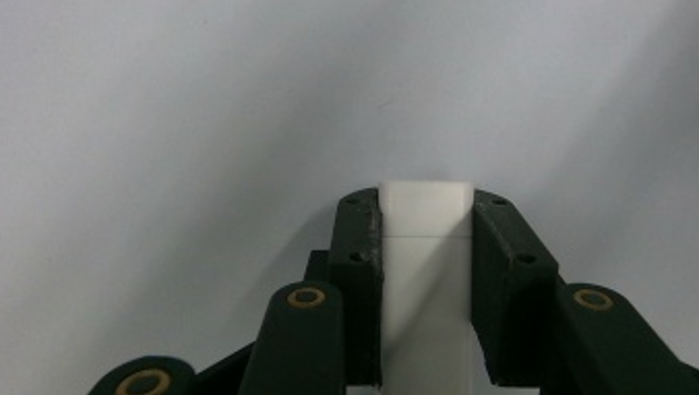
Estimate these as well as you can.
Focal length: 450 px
What's the depth of the white stick seen at x=424, y=290 in this frame? (Unit: centimetres) A rough figure will do. Leave out the unit.
9
Camera distance of the surface at x=131, y=71? (Unit: centimetres) A rough figure will do. Leave out the unit.
12
Give me the depth of the surface at x=207, y=315. (Unit: centimetres) A rough figure will do. Leave out the unit.
12
Taking 5cm as the threshold, is the surface at x=245, y=50 beyond it from the camera? Yes or no?
Yes.
Estimate the camera's range to the surface at x=116, y=261. (Unit: centimetres) A rough figure will do. Leave out the unit.
12
Could you estimate how far the surface at x=211, y=269 is from the camera? (Unit: centimetres) A rough figure will do. Leave out the unit.
12
Checking: how far is the surface at x=207, y=315 from the surface at x=522, y=85? (Unit: centimetres) A rough figure will do. Leave out the unit.
10
